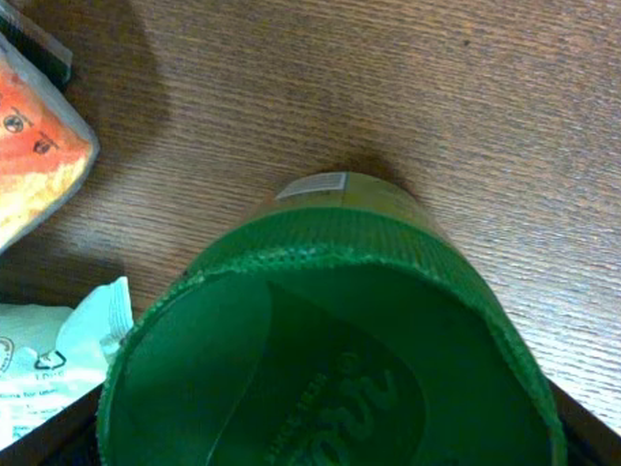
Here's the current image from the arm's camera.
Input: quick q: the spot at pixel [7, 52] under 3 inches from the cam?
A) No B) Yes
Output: A
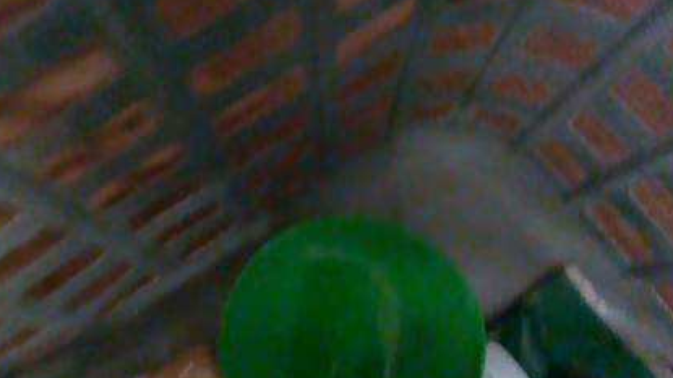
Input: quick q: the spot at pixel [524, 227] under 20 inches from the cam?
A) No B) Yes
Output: B
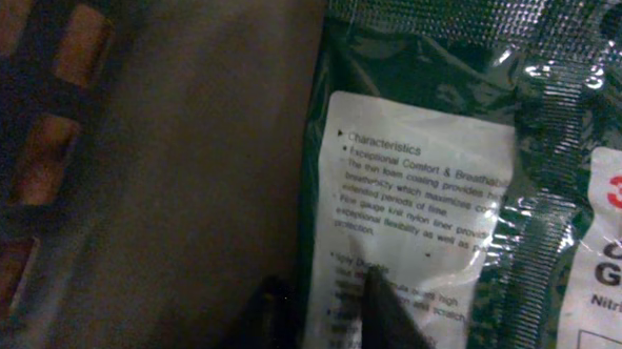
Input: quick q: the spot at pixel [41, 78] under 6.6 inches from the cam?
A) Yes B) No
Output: A
